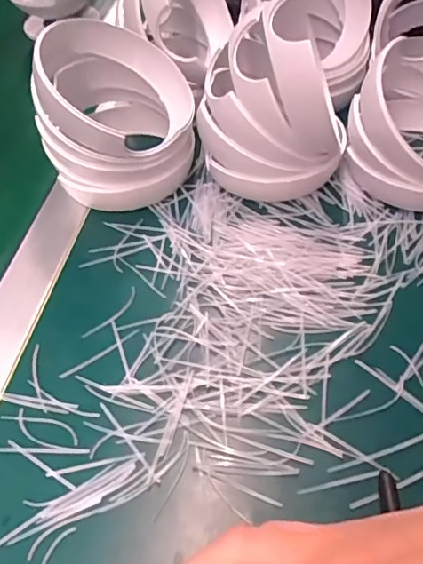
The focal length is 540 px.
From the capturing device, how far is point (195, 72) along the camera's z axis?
1.462 ft

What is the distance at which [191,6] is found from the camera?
516 mm

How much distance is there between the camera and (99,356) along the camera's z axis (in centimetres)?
34.1

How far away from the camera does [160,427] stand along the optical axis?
0.31 m

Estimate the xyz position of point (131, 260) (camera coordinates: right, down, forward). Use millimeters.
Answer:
(-58, -16, 390)

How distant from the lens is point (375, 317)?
1.147 ft

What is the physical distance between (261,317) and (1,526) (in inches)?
7.31

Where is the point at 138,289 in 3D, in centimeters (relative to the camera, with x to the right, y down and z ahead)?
(-5.1, 0.5, 37.3)

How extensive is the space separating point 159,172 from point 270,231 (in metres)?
0.09

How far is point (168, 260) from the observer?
38.6 centimetres

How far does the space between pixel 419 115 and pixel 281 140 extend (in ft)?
0.53

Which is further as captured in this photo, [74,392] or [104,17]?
[104,17]

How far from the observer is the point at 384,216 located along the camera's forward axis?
0.40 metres

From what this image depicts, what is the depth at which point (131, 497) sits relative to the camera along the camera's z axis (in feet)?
0.94

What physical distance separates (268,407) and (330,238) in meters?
0.14

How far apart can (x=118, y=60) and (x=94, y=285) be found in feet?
0.60

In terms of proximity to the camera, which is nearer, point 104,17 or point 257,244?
point 257,244

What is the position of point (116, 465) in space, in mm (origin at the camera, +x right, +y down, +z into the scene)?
(-51, 98, 297)

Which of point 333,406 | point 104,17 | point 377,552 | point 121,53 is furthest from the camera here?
point 104,17

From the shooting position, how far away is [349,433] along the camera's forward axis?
0.30m

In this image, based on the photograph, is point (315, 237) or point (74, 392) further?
point (315, 237)

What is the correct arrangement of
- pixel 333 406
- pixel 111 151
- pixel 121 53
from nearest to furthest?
pixel 333 406 → pixel 111 151 → pixel 121 53

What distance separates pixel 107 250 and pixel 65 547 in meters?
0.20
